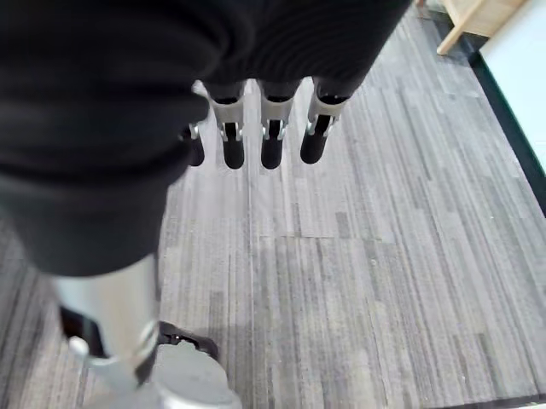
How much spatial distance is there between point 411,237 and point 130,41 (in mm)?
704

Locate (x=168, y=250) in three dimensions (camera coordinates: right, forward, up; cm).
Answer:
(-19.8, 53.5, -6.0)

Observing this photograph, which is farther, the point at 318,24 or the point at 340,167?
the point at 340,167

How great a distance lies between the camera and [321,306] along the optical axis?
1.744 ft

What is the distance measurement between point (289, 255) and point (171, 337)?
26.9cm

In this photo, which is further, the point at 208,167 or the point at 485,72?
the point at 485,72

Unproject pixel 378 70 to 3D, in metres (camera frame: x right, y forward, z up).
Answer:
(0.379, 0.916, 0.512)

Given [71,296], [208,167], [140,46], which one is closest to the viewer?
[140,46]

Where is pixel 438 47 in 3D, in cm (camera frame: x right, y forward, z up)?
(65.1, 102.0, 66.0)

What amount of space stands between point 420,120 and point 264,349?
817mm

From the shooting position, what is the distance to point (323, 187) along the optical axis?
2.160ft

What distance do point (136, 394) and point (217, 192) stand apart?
1.553 feet

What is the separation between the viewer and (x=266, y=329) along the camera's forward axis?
0.498m

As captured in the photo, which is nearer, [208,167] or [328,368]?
[328,368]

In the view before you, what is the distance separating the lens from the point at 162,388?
0.180 metres

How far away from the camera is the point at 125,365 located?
9.2 centimetres

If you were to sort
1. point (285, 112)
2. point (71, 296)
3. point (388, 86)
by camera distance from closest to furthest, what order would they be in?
point (71, 296) < point (285, 112) < point (388, 86)

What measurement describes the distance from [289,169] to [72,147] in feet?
2.092

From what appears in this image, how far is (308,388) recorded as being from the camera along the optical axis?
470 mm

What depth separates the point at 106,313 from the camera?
7.4cm

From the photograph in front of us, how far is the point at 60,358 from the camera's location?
435 millimetres

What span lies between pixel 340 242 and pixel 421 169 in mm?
365

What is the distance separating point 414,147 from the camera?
0.787 meters
